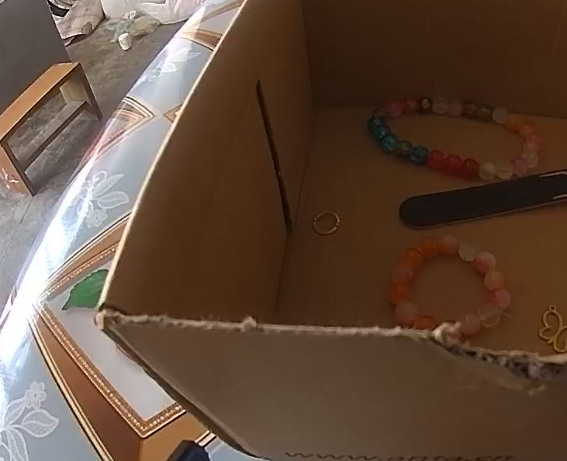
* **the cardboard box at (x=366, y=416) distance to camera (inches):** 4.0
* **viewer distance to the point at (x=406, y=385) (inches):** 3.3
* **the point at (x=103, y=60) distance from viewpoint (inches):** 61.1
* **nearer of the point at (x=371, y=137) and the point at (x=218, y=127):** point at (x=218, y=127)
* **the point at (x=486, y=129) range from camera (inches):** 10.8
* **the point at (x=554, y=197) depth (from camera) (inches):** 8.9
